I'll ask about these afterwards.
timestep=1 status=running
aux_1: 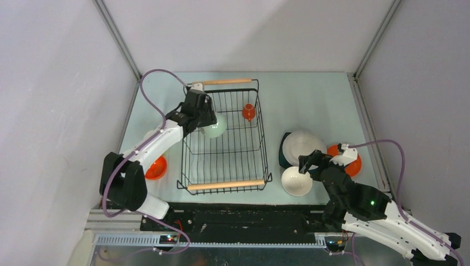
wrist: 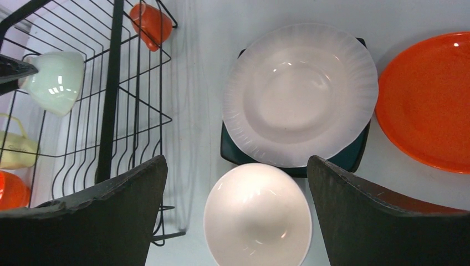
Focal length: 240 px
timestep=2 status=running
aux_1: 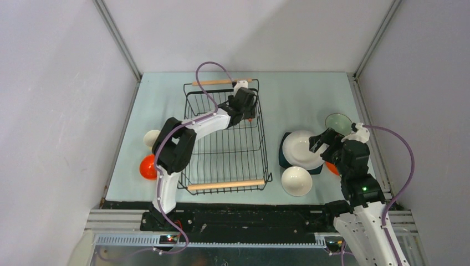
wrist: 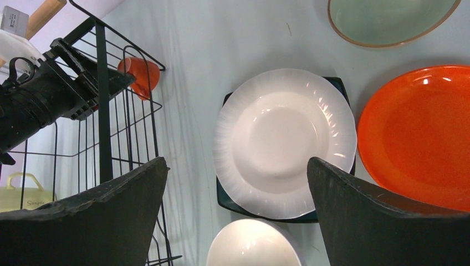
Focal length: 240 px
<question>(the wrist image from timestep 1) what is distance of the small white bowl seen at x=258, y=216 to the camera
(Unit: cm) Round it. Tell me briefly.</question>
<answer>Roughly 30 cm.</answer>
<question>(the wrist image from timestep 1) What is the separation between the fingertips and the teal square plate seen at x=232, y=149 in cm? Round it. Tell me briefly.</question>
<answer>It's 16 cm.</answer>
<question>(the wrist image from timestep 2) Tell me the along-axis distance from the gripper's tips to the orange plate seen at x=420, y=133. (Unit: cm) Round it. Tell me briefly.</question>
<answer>8 cm from the fingertips.</answer>
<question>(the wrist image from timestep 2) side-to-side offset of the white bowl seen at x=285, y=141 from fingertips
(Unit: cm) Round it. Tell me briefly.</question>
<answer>6 cm right, approximately.</answer>
